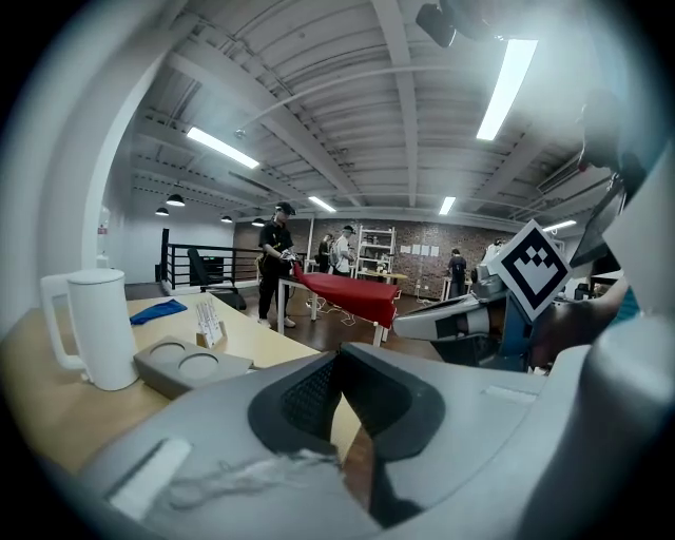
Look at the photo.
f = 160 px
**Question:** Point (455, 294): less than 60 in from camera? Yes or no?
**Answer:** No.

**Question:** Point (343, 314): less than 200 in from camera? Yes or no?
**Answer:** Yes.

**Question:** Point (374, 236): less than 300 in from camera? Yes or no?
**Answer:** Yes.

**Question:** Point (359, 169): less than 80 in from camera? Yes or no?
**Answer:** No.

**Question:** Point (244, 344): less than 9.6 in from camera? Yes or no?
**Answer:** No.

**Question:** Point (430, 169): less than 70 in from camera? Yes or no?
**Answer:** No.

